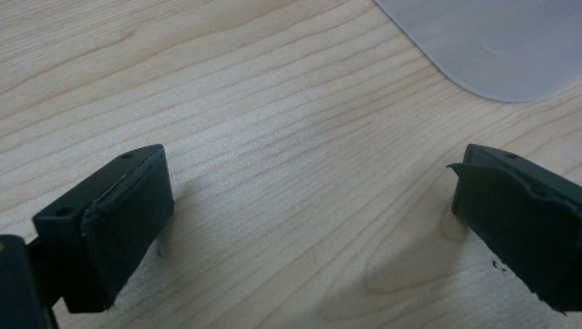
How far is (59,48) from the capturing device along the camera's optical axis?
4.72 inches

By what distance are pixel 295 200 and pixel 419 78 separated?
0.230 feet

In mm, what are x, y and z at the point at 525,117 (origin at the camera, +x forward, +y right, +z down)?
(112, 89, -18)

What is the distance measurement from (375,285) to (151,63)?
0.115 m

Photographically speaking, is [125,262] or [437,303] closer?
[125,262]

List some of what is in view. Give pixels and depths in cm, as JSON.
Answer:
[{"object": "box", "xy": [496, 47], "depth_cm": 12.3}]

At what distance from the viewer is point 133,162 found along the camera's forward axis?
2.93 inches

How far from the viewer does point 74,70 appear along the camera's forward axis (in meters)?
0.116

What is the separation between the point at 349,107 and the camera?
11.2cm

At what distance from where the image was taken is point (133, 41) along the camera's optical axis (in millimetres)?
122

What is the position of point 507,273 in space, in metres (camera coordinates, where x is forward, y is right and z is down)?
(0.091, 0.067, 0.034)

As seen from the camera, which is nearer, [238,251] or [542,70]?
[238,251]

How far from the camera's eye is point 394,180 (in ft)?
0.334

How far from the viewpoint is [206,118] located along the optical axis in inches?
4.30

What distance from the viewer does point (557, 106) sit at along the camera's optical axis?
0.373ft

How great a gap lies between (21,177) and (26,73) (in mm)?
45

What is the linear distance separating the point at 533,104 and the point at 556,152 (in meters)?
0.020

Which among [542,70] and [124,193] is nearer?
[124,193]
